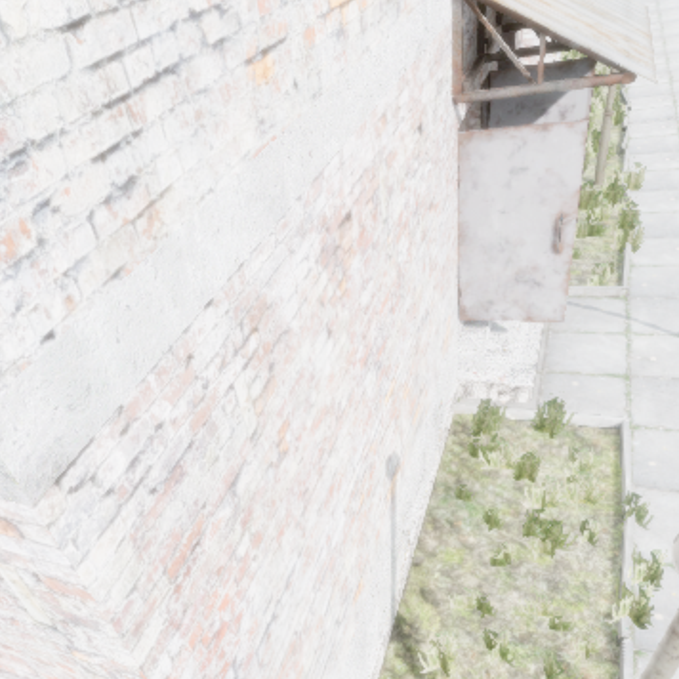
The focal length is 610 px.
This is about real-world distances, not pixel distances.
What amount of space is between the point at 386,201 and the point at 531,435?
442 centimetres

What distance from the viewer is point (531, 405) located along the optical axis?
27.0 feet

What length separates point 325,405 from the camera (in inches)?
138

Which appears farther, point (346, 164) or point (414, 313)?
point (414, 313)

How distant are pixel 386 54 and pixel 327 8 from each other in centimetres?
107

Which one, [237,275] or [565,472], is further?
[565,472]

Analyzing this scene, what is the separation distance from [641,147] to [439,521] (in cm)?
1148

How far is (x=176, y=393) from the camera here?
2.05m

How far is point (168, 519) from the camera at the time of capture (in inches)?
79.2

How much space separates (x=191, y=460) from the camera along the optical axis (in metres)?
2.15

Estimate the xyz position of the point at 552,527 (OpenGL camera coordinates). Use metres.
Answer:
(2.14, -1.95, -6.34)

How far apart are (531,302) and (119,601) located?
259 inches

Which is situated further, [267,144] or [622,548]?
[622,548]

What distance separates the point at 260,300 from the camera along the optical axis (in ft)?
8.68

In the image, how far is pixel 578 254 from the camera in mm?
11207

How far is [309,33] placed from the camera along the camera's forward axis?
9.96 ft

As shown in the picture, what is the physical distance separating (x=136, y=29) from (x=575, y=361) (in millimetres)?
8097

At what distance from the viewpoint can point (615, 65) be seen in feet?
19.6

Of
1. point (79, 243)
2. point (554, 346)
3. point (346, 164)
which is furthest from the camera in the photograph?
point (554, 346)

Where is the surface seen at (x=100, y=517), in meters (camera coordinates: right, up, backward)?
(-0.71, -0.53, -1.67)

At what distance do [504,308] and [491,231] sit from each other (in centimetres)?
96

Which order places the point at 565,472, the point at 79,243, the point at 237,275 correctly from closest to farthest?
the point at 79,243 < the point at 237,275 < the point at 565,472

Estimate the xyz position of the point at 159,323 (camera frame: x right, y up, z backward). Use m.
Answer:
(-0.59, 0.05, -1.95)
